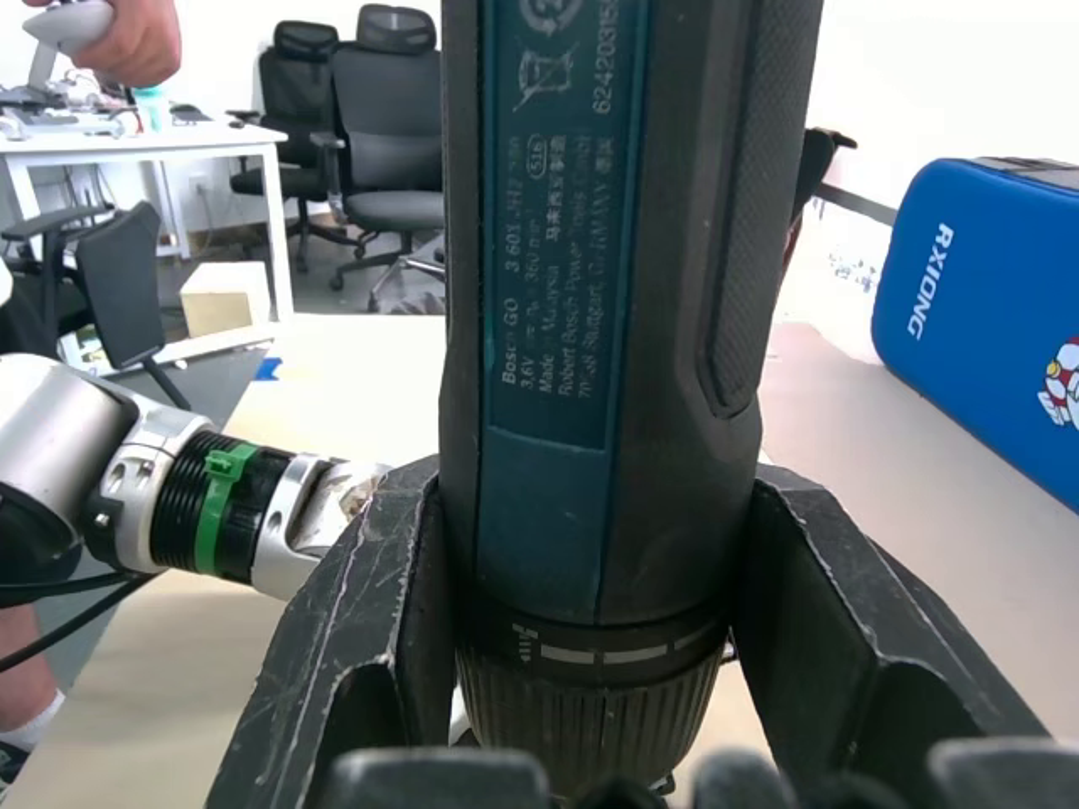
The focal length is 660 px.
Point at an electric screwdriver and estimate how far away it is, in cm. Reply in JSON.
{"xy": [619, 201], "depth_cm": 5.7}
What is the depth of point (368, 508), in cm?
7.5
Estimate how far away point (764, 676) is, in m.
0.08
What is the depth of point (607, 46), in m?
0.05
